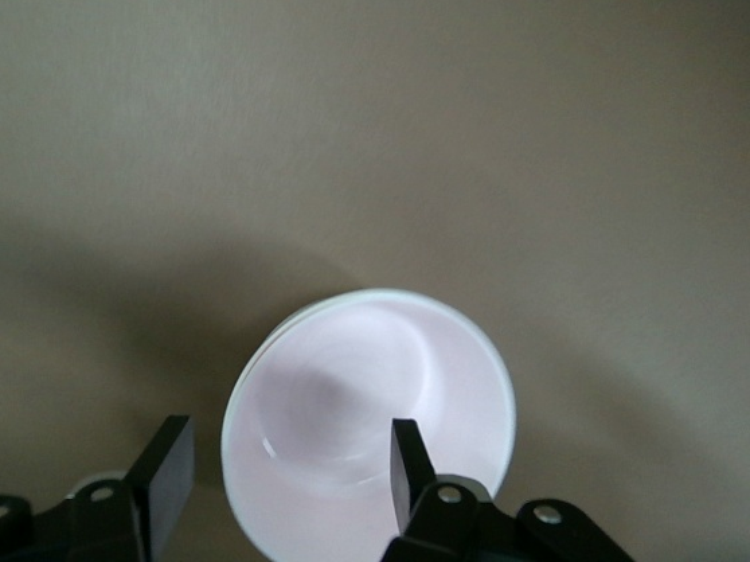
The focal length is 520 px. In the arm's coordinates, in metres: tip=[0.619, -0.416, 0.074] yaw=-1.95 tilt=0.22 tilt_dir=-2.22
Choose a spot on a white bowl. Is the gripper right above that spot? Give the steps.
White bowl: pixel (371, 356)
Spot straight below the gripper: (268, 367)
Offset right in the image ~ 0.048 m
Offset up in the image ~ 0.000 m
Image right, in the arm's axes = (cos(yaw), sin(yaw)) = (cos(-1.95), sin(-1.95)) = (-0.370, -0.929)
Image up, in the arm's axes = (-sin(yaw), cos(yaw)) = (0.929, -0.370)
Move = offset right * image right + offset up * image up = 0.048 * (-0.370, -0.929) + 0.000 * (0.929, -0.370) = (-0.018, -0.045) m
New position = tip + move = (0.619, -0.416) + (-0.018, -0.045) = (0.601, -0.461) m
Distance to move = sqrt((-0.018)**2 + (-0.045)**2) = 0.048 m
Lined up (within 0.02 m)? 0.048 >= 0.02, so no
